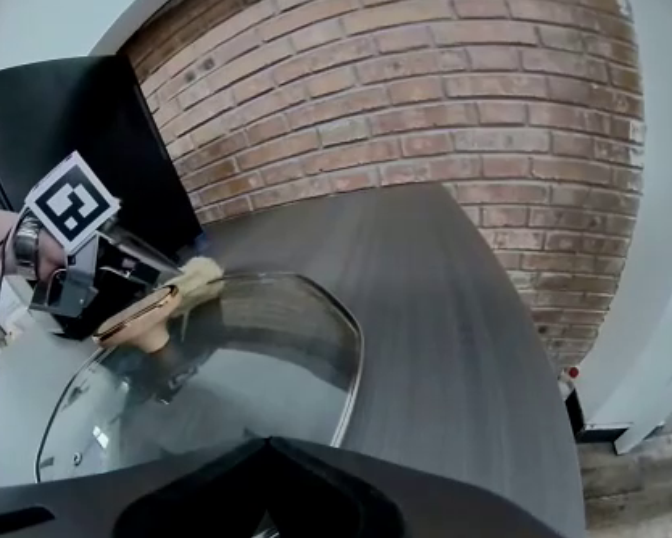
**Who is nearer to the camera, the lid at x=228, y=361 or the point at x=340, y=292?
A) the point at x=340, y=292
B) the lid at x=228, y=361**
B

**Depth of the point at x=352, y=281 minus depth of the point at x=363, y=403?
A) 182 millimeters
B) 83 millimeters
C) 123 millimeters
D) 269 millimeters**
C

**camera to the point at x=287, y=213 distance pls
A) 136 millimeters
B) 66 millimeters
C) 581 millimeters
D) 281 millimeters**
C

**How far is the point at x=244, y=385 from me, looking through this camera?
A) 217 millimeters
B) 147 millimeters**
B

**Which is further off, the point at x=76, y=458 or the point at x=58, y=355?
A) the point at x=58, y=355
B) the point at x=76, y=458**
A

